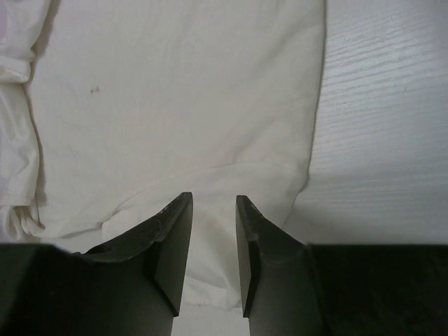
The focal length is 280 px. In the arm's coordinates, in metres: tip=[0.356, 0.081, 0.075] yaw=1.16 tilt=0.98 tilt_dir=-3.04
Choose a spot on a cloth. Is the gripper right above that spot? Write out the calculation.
Cloth: at (161, 99)
Going straight down, the gripper lands at: (266, 190)
Gap right in the picture ≈ -0.108 m
Gap up in the picture ≈ 0.075 m
Picture right, in the arm's axes = (cos(yaw), sin(yaw)) = (cos(1.16), sin(1.16)) = (0.399, 0.917)
Picture up, in the arm's axes = (-sin(yaw), cos(yaw)) = (-0.917, 0.399)
Move = gap right × picture right + gap up × picture up = -0.108 × (0.399, 0.917) + 0.075 × (-0.917, 0.399) = (-0.112, -0.069) m
New position = tip + move = (0.356, 0.081) + (-0.112, -0.069) = (0.244, 0.012) m
Distance to move = √((-0.112)² + (-0.069)²) = 0.132 m
Lined up (within 0.02 m)? 0.132 ≥ 0.02, so no
